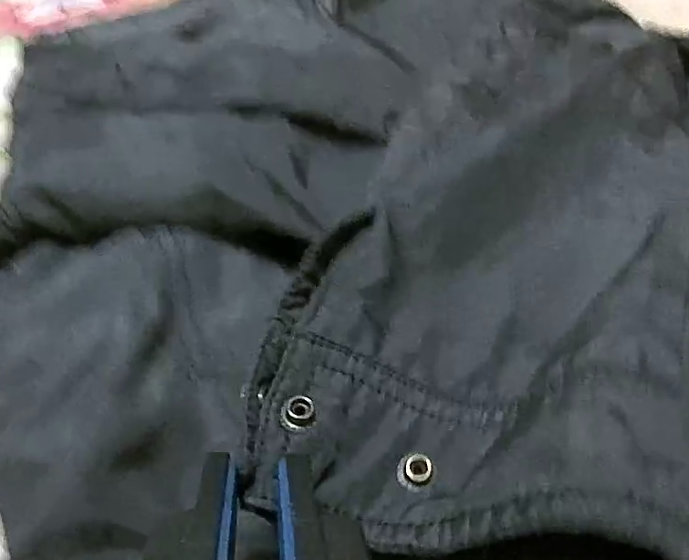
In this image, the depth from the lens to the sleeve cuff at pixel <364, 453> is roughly 0.121 meters.
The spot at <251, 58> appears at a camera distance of 0.280 meters.
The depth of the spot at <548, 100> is 0.204 meters.
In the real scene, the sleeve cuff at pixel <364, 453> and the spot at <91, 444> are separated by 0.081 meters, point to point.
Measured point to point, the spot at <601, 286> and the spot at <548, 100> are 0.087 meters apart.
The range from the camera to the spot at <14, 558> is 0.124 meters.
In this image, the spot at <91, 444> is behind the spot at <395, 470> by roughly 0.027 meters.
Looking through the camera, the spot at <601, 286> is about 0.152 meters away.
